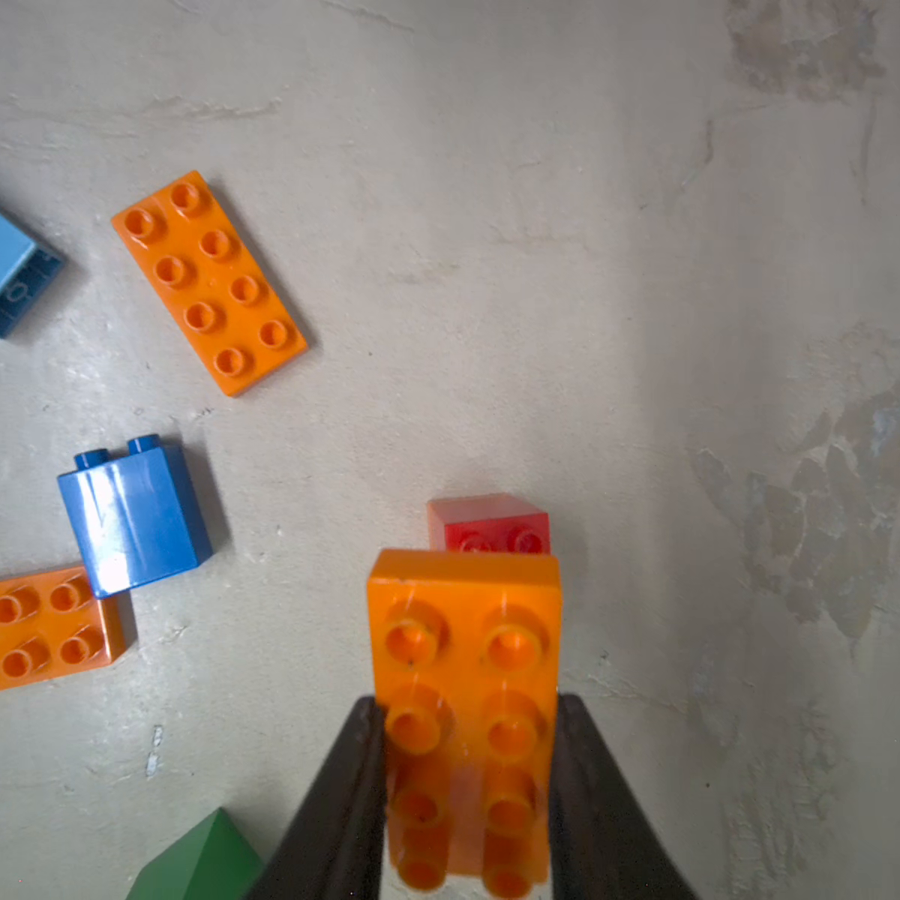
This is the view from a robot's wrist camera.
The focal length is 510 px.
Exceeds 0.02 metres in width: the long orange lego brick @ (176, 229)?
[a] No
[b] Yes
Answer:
b
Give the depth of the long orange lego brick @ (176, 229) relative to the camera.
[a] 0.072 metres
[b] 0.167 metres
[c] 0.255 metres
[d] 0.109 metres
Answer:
b
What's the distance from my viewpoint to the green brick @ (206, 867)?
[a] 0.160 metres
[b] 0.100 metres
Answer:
a
